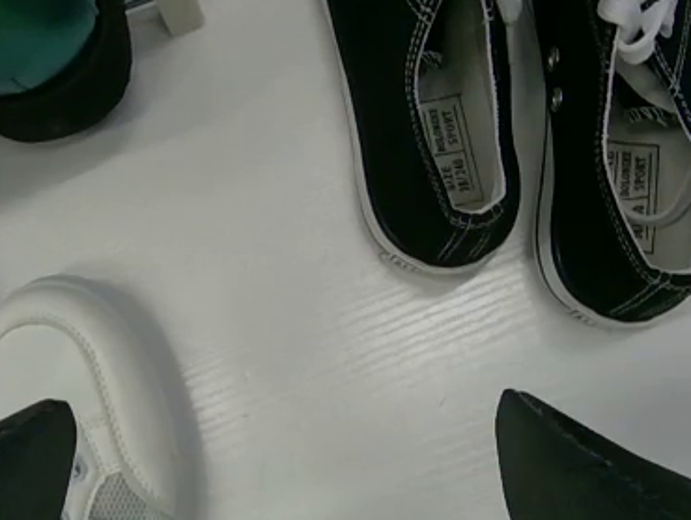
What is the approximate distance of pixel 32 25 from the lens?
0.253 m

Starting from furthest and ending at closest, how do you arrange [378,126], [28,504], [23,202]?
[23,202] → [378,126] → [28,504]

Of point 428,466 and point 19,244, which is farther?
point 19,244

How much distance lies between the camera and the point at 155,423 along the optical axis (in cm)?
28.1

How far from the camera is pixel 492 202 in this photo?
0.815 ft

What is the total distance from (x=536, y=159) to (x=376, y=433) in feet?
0.447

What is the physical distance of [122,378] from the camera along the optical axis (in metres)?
0.278

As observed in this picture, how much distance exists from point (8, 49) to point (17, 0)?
0.018m

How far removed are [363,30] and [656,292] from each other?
0.478 ft

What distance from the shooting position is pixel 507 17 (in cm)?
26.9

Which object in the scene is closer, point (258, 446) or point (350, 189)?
point (258, 446)

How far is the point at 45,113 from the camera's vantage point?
28.6 cm

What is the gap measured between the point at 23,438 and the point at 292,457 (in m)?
0.196

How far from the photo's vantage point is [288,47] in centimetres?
34.6

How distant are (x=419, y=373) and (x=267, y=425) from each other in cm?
6.8

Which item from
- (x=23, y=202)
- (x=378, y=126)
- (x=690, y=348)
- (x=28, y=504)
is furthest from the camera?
(x=23, y=202)

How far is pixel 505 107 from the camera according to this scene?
0.939 ft

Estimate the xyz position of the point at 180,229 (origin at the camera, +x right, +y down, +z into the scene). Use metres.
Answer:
(-0.074, -0.014, 0.329)

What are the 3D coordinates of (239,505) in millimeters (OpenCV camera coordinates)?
(-44, 103, 302)

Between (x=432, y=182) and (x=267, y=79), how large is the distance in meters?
0.119

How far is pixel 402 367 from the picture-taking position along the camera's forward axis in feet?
1.026

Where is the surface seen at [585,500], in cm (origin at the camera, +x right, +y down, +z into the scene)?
(3.3, 3.3, 10.2)

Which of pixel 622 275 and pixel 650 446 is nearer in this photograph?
pixel 622 275
